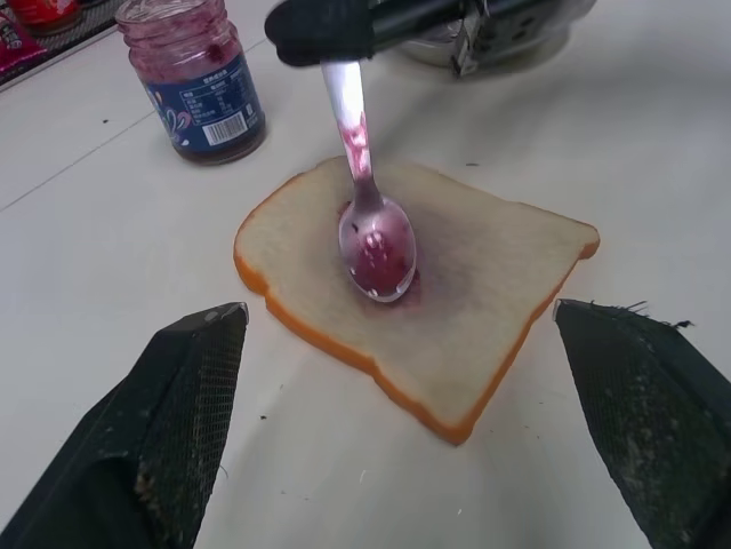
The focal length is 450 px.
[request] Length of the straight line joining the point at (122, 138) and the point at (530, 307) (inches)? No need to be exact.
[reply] 11in.
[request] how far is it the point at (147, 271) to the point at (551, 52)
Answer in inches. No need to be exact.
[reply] 11in.
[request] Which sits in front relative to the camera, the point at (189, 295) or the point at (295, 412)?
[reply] The point at (295, 412).
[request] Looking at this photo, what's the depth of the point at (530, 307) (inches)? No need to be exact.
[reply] 7in.
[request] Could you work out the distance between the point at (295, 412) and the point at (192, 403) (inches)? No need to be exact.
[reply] 4in.
